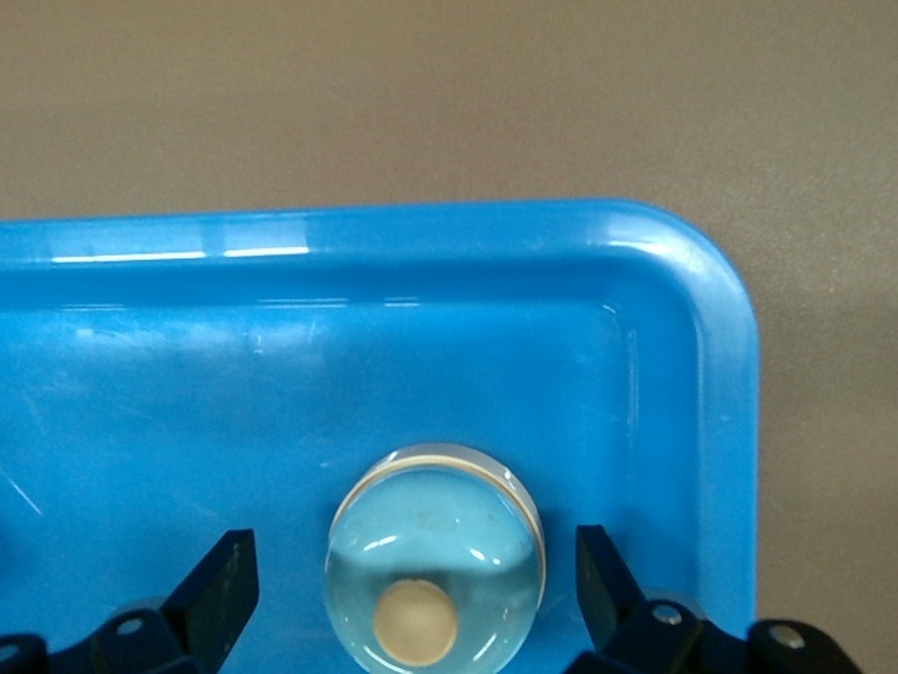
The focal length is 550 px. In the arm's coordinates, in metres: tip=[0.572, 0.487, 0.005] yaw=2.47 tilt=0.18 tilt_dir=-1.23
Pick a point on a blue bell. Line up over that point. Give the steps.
Blue bell: at (431, 559)
Going straight down, the gripper lands at: (416, 537)
Gap right in the image ≈ 0.011 m
Gap up in the image ≈ 0.007 m, ignoring height (the point only appears below the landing spot because of the viewpoint)
Image right, in the arm's axes = (cos(yaw), sin(yaw)) = (cos(2.47), sin(2.47)) = (-0.783, 0.622)
Image up, in the arm's axes = (-sin(yaw), cos(yaw)) = (-0.622, -0.783)
Move = gap right × image right + gap up × image up = 0.011 × (-0.783, 0.622) + 0.007 × (-0.622, -0.783) = (-0.013, 0.001) m
Target = tip + move = (0.572, 0.487) + (-0.013, 0.001) = (0.559, 0.488) m
Length of the move = √((-0.013)² + 0.001²) = 0.013 m
Lined up already (within 0.02 m)? 0.013 < 0.02, so yes
